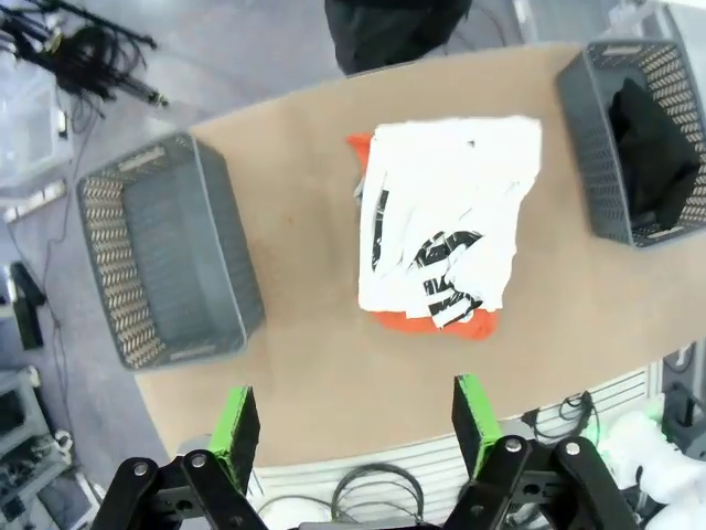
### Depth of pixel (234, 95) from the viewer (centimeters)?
142.3 centimeters

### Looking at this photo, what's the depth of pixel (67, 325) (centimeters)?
160.1 centimeters

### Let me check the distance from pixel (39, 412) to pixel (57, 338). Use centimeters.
46.9 centimeters

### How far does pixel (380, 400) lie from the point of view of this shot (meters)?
0.627 meters

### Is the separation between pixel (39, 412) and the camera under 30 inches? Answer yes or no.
no

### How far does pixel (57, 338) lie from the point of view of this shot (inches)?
63.7 inches

